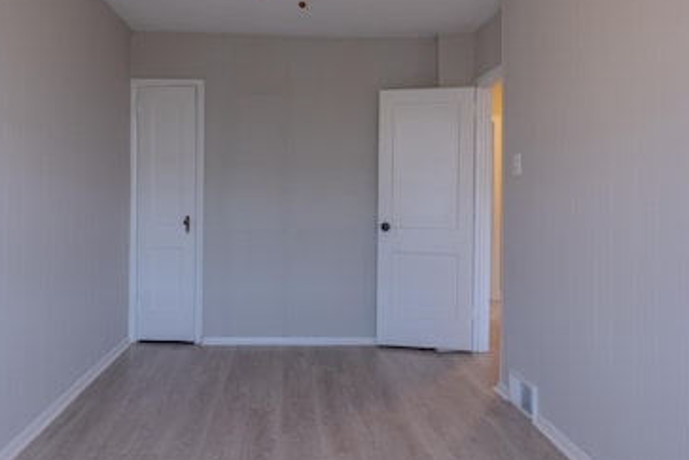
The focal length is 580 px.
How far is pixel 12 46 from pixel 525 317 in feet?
9.89

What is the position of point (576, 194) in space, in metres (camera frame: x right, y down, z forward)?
(1.08, -0.18, 2.80)

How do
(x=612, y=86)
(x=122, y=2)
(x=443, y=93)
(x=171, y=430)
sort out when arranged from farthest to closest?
(x=443, y=93)
(x=122, y=2)
(x=171, y=430)
(x=612, y=86)

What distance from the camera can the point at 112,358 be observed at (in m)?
4.30

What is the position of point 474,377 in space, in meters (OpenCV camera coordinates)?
(0.89, 1.01, 4.17)

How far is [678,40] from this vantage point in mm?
2051

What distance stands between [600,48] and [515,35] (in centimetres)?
106

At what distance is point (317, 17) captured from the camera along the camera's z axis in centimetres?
428

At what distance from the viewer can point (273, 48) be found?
4812 millimetres

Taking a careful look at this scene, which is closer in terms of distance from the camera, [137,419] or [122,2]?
[137,419]

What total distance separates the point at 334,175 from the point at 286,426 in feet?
7.63

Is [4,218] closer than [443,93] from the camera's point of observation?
Yes

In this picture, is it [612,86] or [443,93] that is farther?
[443,93]

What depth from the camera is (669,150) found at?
2.12m

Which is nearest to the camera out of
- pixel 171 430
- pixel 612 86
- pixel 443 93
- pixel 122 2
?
pixel 612 86

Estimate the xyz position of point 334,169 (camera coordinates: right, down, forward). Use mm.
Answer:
(-97, -522, 4940)

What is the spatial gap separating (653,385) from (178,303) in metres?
3.61

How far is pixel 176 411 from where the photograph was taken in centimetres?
337

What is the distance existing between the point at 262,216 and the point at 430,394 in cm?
202

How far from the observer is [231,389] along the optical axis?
12.4 ft

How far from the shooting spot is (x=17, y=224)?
2.68 metres

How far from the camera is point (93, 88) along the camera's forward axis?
3764mm

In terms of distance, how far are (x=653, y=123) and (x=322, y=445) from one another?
81.6 inches
